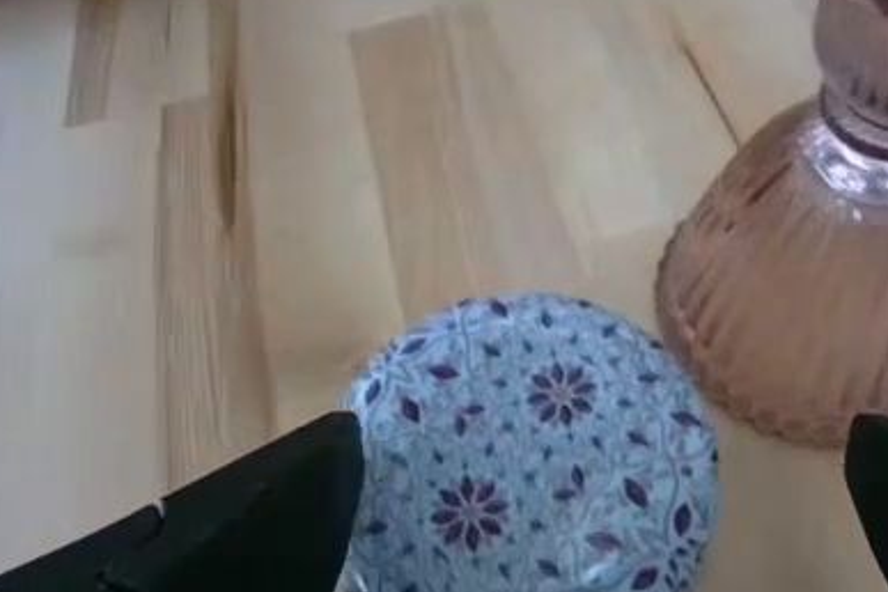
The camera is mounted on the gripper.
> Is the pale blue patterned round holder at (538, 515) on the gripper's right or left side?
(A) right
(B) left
B
